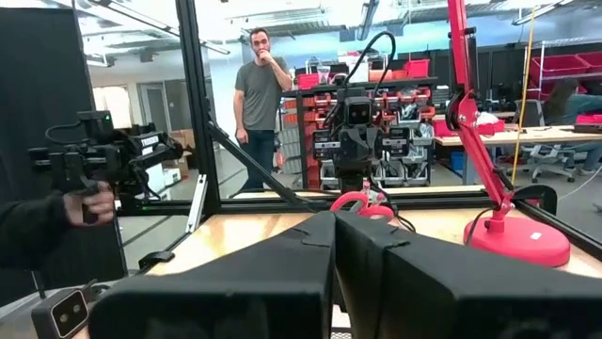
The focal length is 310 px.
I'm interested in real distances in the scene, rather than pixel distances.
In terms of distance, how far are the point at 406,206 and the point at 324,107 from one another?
1.809 metres

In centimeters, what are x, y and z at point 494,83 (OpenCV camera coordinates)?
(225.7, -102.5, 353.8)

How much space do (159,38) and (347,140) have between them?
4.182 meters

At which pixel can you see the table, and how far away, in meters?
(243, 228), 0.683 meters

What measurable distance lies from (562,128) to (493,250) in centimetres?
242.6

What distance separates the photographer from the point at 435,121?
2323 millimetres

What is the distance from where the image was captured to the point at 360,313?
0.246 ft

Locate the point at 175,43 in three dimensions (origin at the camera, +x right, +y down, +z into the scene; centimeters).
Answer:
(-164.1, -164.0, 390.6)

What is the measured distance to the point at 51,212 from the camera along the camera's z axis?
504 mm

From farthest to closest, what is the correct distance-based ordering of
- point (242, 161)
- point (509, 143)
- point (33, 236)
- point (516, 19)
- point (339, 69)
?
point (516, 19) → point (339, 69) → point (509, 143) → point (242, 161) → point (33, 236)

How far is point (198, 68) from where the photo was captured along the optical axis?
72.9 centimetres

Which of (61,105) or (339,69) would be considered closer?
(61,105)

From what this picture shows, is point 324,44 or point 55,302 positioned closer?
point 55,302

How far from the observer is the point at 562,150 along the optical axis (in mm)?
3191

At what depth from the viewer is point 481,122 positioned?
224.7cm

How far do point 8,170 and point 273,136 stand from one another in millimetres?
1731

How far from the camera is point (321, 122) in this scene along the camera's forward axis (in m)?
2.437

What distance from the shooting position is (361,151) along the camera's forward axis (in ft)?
1.746
